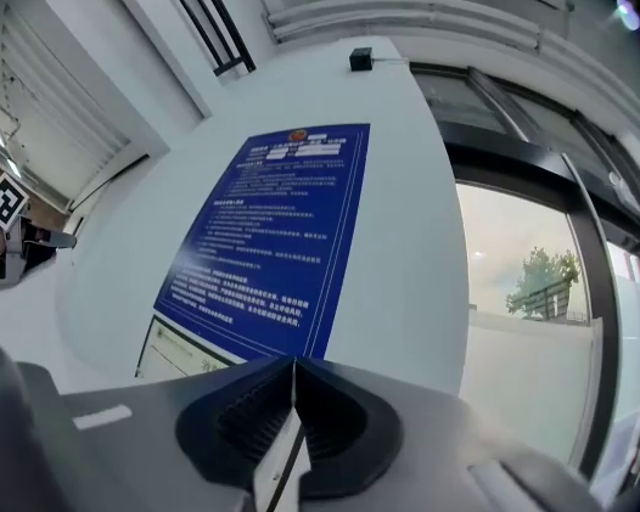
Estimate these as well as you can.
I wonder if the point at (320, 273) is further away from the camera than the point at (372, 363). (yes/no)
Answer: yes
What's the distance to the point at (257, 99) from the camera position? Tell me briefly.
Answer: 63.3 centimeters from the camera.
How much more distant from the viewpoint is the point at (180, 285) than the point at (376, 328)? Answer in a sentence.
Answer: That's about 7.2 centimeters.
